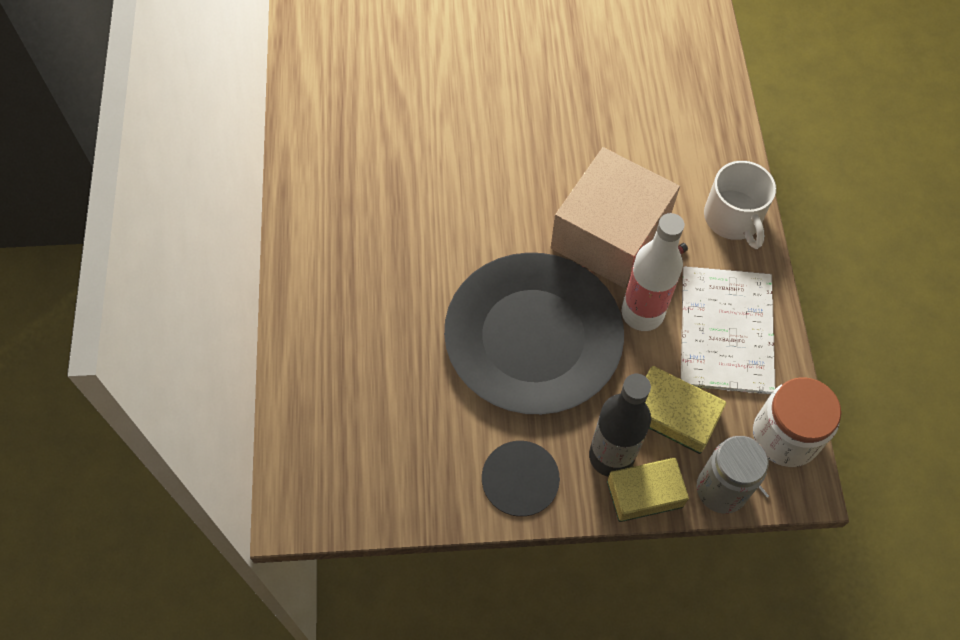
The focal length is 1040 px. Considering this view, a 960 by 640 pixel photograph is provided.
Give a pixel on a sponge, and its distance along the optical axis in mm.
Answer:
(647, 489), 1299 mm

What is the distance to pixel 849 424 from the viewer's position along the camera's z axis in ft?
6.712

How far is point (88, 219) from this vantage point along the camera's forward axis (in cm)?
82.0

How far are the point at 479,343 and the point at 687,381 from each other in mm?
284

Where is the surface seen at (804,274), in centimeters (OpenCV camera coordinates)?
(68.2, -9.6, 219.5)

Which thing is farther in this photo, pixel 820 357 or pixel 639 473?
pixel 820 357

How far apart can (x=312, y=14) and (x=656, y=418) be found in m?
0.867

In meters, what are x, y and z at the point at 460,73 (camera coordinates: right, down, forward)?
(-0.031, -0.386, 1.638)

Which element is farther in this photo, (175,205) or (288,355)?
(288,355)

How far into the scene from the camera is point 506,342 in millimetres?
1426

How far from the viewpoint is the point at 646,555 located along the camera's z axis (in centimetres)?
192.7

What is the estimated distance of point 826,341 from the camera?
2.126m

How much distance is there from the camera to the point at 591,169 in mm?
1450

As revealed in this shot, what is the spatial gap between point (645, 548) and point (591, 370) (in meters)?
0.660

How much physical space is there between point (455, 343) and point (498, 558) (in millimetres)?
657

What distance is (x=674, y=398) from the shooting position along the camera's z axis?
1.358 metres

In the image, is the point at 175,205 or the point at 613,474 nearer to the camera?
the point at 175,205

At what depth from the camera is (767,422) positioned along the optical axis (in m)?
1.305

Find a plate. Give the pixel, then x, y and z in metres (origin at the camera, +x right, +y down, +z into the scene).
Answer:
(534,333), at (0.075, 0.019, 1.432)
